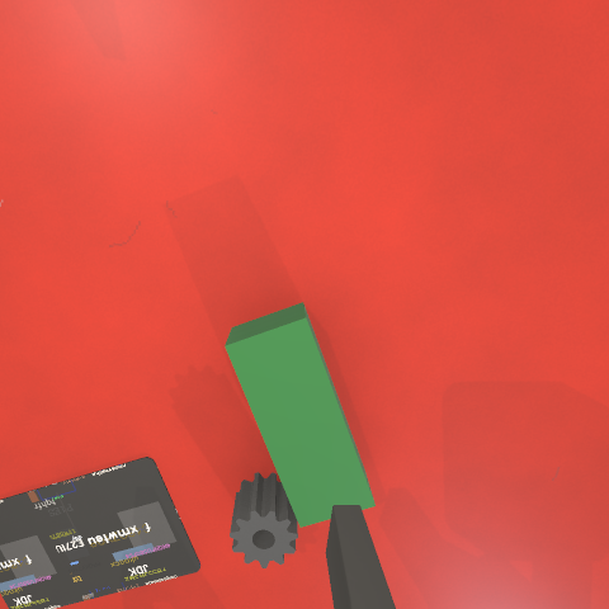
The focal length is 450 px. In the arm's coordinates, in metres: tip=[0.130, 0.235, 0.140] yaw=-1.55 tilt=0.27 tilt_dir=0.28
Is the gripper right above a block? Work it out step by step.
Block: pixel (298, 414)
Spot straight below the gripper: (199, 405)
Offset right in the picture: about 0.035 m
Offset up in the picture: about 0.008 m, after correcting for the viewing angle (in raw pixels, the point is below the landing spot)
Picture right, in the arm's axes = (cos(yaw), sin(yaw)) = (cos(-1.55), sin(-1.55)) = (0.021, -1.000)
Picture up, in the arm's axes = (-sin(yaw), cos(yaw)) = (1.000, 0.021)
Move = offset right * picture right + offset up * picture up = 0.035 * (0.021, -1.000) + 0.008 * (1.000, 0.021) = (0.009, -0.035) m
New position = tip + move = (0.130, 0.235) + (0.009, -0.035) = (0.139, 0.200) m
Distance to move = sqrt(0.009^2 + (-0.035)^2) = 0.036 m
Lined up (within 0.02 m)? 0.036 >= 0.02, so no
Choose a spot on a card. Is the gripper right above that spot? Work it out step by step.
Card: pixel (83, 537)
Spot straight below the gripper: (199, 405)
Offset right in the picture: about -0.047 m
Offset up in the picture: about -0.059 m
Picture right, in the arm's axes = (cos(yaw), sin(yaw)) = (cos(-1.55), sin(-1.55)) = (0.021, -1.000)
Picture up, in the arm's axes = (-sin(yaw), cos(yaw)) = (1.000, 0.021)
Move = offset right * picture right + offset up * picture up = -0.047 * (0.021, -1.000) + (-0.059) * (1.000, 0.021) = (-0.060, 0.046) m
New position = tip + move = (0.130, 0.235) + (-0.060, 0.046) = (0.070, 0.281) m
Distance to move = sqrt((-0.060)^2 + 0.046^2) = 0.076 m
Lined up (within 0.02 m)? 0.076 >= 0.02, so no
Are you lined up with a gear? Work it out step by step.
Gear: pixel (263, 514)
Spot straight below the gripper: (199, 405)
Offset right in the picture: about 0.024 m
Offset up in the picture: about -0.029 m
Picture right, in the arm's axes = (cos(yaw), sin(yaw)) = (cos(-1.55), sin(-1.55)) = (0.021, -1.000)
Picture up, in the arm's axes = (-sin(yaw), cos(yaw)) = (1.000, 0.021)
Move = offset right * picture right + offset up * picture up = 0.024 * (0.021, -1.000) + (-0.029) * (1.000, 0.021) = (-0.028, -0.025) m
New position = tip + move = (0.130, 0.235) + (-0.028, -0.025) = (0.102, 0.210) m
Distance to move = sqrt((-0.028)^2 + (-0.025)^2) = 0.038 m
Lined up (within 0.02 m)? 0.038 >= 0.02, so no
